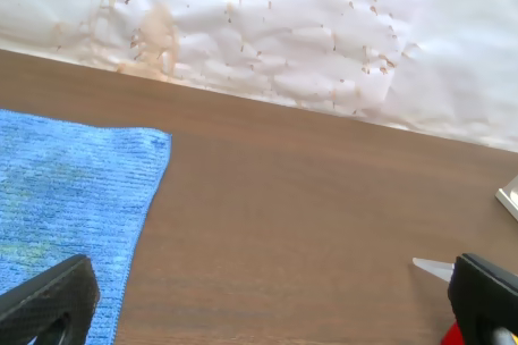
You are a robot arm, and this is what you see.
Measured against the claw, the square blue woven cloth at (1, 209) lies left.
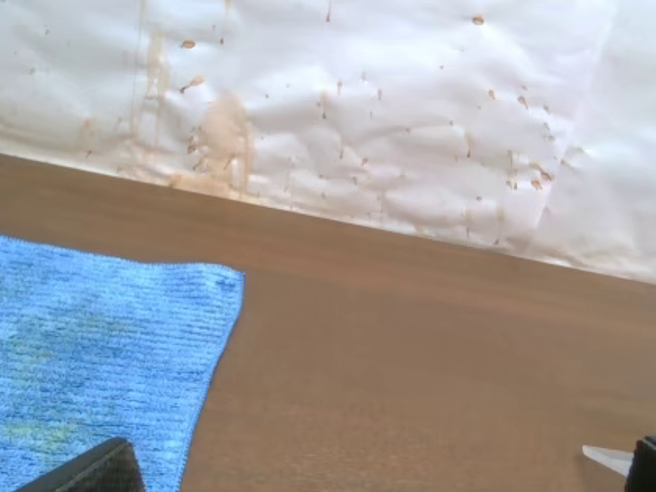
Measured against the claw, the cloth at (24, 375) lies left.
